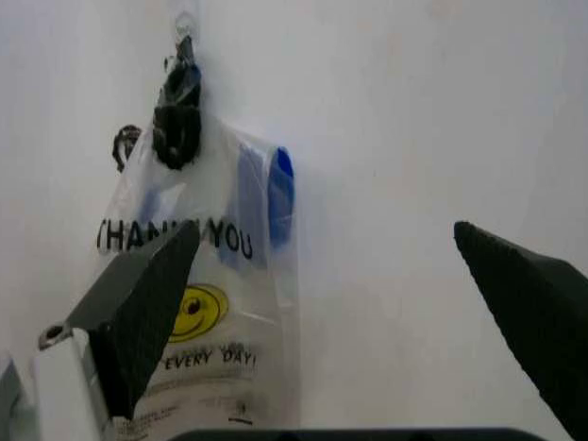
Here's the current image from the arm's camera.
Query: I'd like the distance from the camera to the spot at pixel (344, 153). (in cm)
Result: roughly 39.2 centimeters
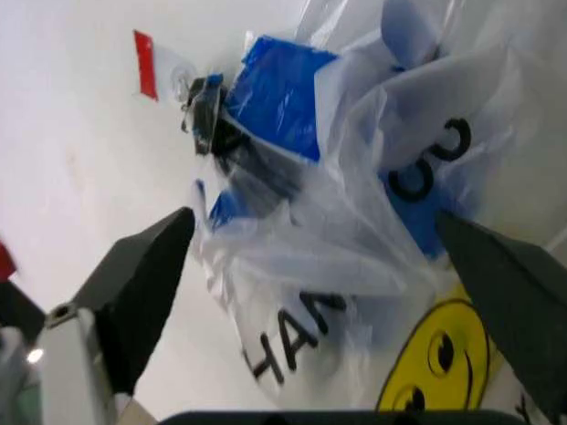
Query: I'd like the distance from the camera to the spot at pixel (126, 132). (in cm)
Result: roughly 39.9 centimeters
